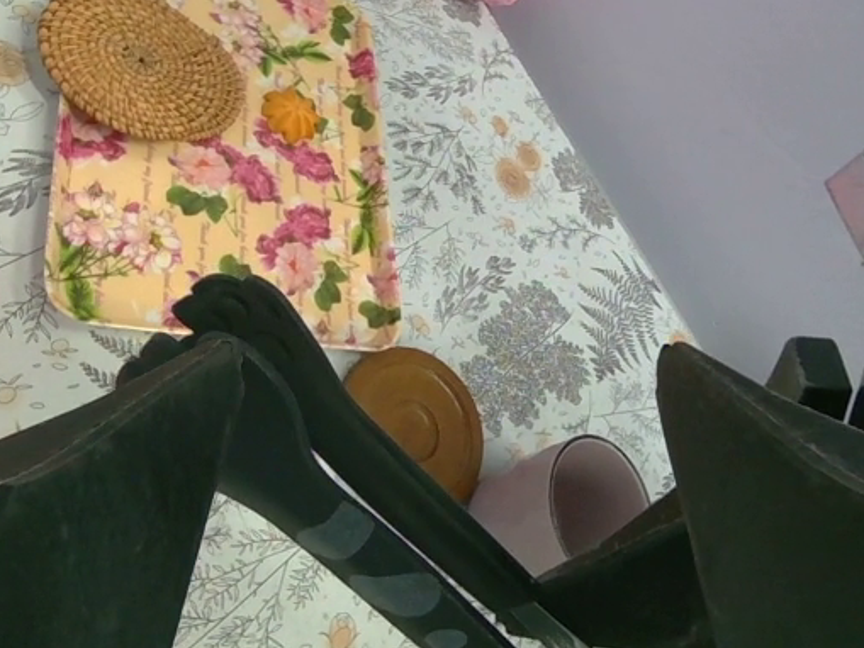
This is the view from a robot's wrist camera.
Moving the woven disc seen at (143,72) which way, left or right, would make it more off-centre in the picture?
left
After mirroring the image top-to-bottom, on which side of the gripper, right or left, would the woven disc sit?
left
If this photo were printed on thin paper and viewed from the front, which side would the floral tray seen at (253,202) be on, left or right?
left
